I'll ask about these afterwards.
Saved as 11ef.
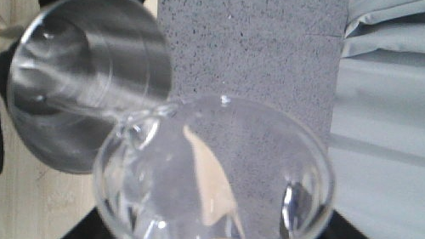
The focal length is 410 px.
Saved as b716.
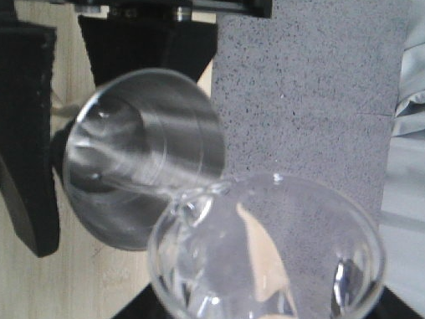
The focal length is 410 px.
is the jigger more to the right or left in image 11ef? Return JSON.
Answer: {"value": "left"}
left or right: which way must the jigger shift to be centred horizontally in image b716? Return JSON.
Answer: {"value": "right"}
